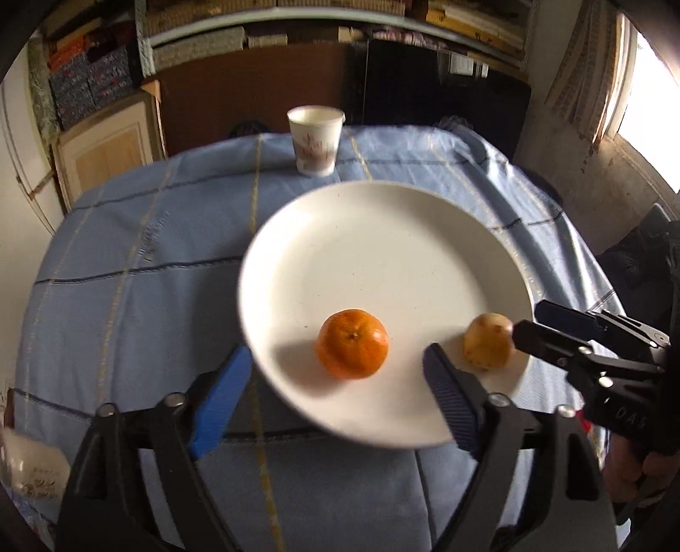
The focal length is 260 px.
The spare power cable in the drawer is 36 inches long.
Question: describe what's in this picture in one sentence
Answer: A big white plate with an orange citrus fruit and a smaller yellowish-brown fruit sits on a blue tablecloth, with a paper cup behind it and black grippers at the bottom and right.

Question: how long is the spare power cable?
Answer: 36 inches

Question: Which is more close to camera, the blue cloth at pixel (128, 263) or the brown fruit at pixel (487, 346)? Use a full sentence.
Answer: Between the blue cloth at pixel (128, 263) and the brown fruit at pixel (487, 346), the lens is nearest to the brown fruit.

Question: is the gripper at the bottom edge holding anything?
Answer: No, its jaws are open and empty

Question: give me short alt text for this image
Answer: Two fruits on a white plate with robot grippers

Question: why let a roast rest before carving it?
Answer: Resting helps the meat hold on to its juices when you cut it.

